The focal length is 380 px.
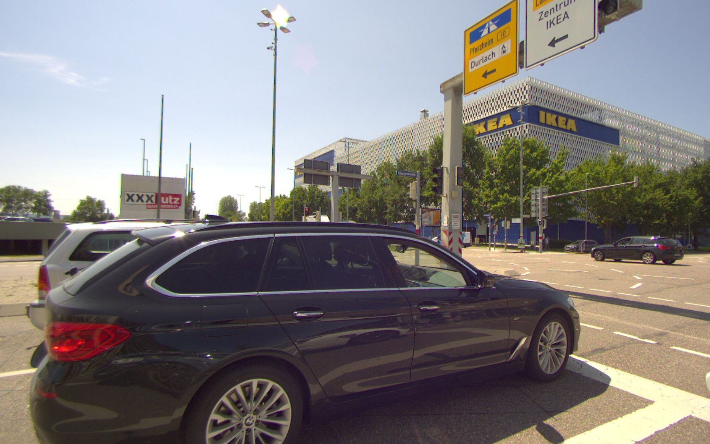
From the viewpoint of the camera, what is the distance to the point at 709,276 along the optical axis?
1209 centimetres

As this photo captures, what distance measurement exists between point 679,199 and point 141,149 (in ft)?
260

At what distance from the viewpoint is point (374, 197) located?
79.7 metres

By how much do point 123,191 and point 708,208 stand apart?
87.4 metres

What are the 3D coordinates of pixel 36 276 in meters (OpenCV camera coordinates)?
(-3.45, 0.57, 4.13)

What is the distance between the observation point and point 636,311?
667 cm

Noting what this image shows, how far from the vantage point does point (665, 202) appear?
55003 mm

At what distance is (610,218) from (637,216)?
4.24 meters

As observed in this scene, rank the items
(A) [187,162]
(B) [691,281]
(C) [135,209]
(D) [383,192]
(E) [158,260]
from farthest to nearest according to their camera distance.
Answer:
1. (D) [383,192]
2. (A) [187,162]
3. (C) [135,209]
4. (B) [691,281]
5. (E) [158,260]

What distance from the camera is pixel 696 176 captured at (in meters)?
65.8

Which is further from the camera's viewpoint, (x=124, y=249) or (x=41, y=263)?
(x=41, y=263)

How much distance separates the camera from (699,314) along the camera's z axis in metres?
6.43

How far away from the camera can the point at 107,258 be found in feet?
7.51

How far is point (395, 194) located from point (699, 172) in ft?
176

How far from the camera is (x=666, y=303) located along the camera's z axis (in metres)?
7.26

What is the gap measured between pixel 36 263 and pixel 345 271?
11.0 ft

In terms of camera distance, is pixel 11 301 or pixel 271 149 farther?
pixel 271 149

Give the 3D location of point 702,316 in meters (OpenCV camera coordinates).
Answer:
(5.95, 1.55, 6.34)

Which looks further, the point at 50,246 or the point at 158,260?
the point at 50,246

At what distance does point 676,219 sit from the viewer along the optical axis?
63.0m

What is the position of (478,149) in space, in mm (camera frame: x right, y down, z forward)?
(19696, -11053, 59647)

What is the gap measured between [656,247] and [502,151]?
37658 millimetres

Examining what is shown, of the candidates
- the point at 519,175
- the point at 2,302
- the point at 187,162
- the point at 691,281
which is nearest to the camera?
the point at 2,302
